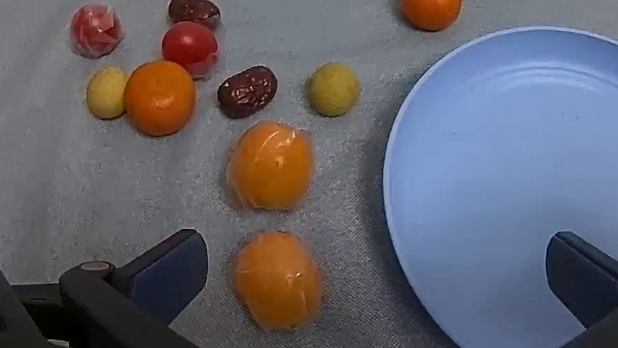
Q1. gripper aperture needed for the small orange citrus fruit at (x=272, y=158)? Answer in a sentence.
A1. The small orange citrus fruit at (x=272, y=158) has a width of 0.036 m.

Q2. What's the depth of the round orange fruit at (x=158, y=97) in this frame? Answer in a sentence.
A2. The estimated depth of the round orange fruit at (x=158, y=97) from the camera is 0.240 m.

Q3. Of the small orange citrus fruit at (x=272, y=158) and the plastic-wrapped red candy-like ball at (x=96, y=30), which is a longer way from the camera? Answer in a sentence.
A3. Between the small orange citrus fruit at (x=272, y=158) and the plastic-wrapped red candy-like ball at (x=96, y=30), the one lying at greater depth is the plastic-wrapped red candy-like ball.

